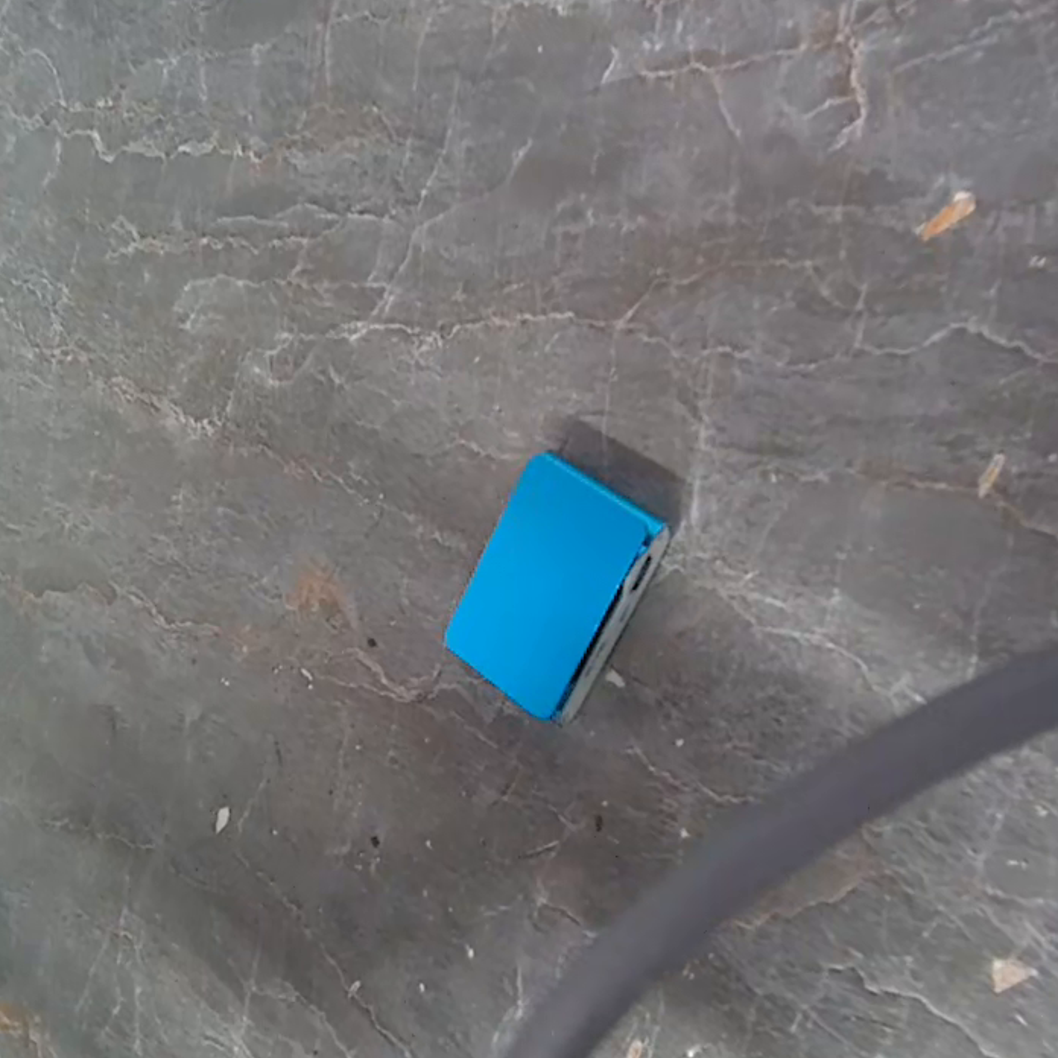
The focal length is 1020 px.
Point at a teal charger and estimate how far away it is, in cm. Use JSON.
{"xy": [572, 552], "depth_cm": 18.7}
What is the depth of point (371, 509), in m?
0.228
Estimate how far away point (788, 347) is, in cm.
18.0
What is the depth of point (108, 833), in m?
0.273
